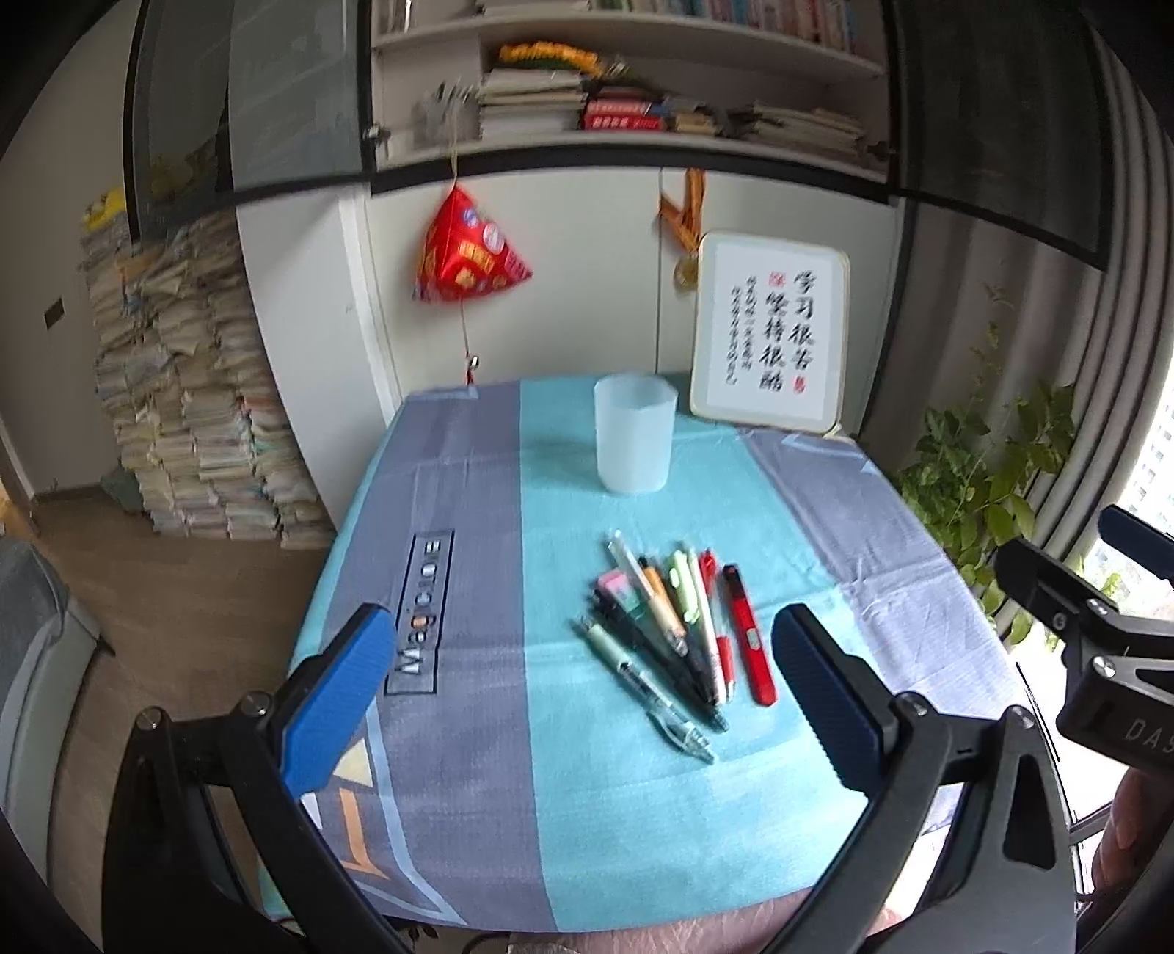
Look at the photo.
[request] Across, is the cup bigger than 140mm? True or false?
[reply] false
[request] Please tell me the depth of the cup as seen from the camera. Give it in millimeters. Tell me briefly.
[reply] 386mm.
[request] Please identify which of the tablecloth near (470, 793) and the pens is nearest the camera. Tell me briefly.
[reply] Should be the tablecloth.
